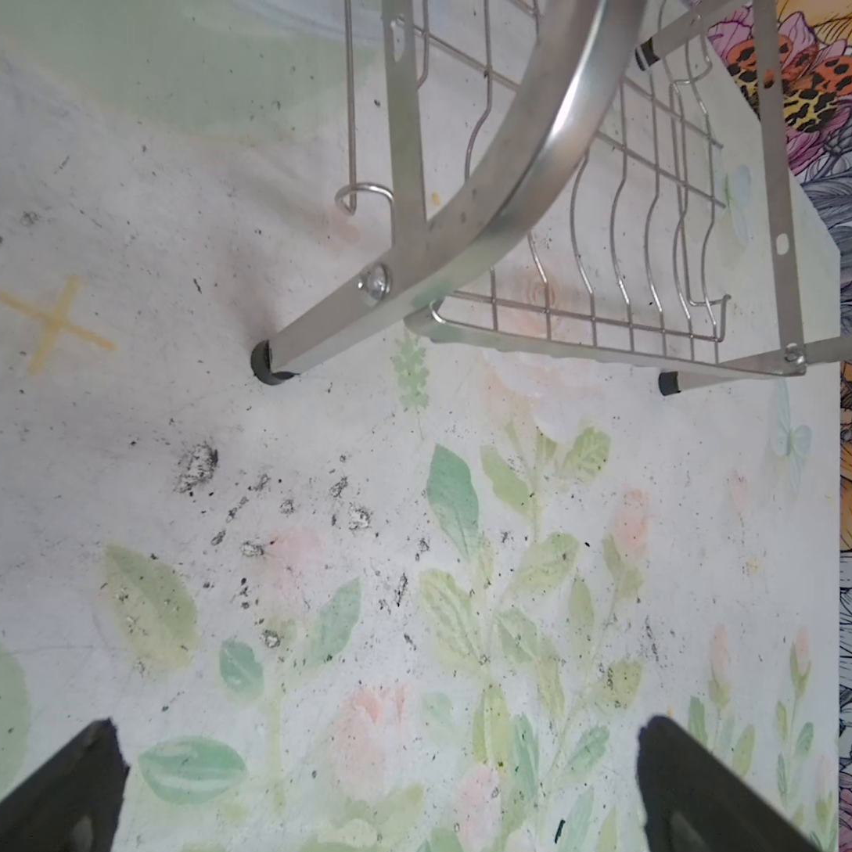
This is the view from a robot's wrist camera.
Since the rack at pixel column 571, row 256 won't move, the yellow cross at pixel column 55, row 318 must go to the right in the image to meet it.
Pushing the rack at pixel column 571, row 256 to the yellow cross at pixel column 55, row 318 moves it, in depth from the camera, closer
